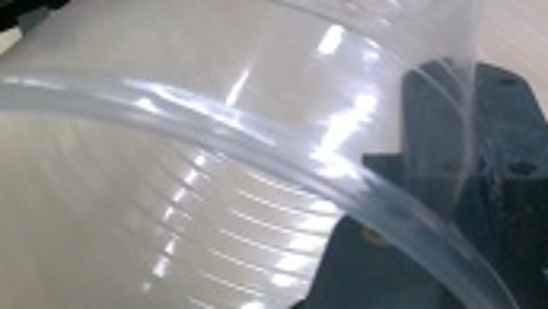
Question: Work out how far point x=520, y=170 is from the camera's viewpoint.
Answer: ~8.0 cm

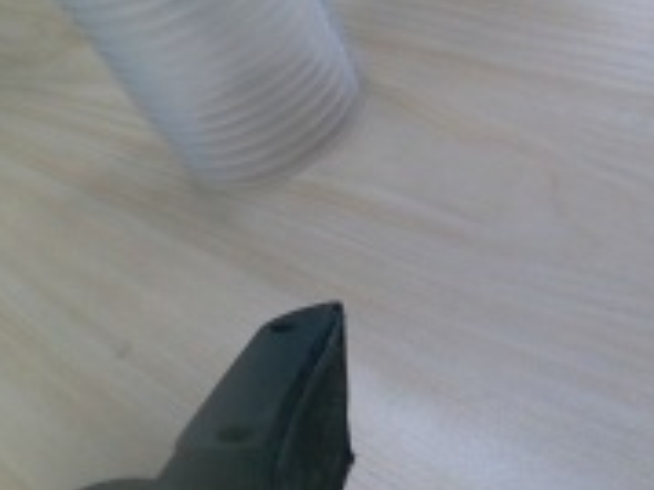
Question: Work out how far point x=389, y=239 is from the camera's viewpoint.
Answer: ~22.7 cm

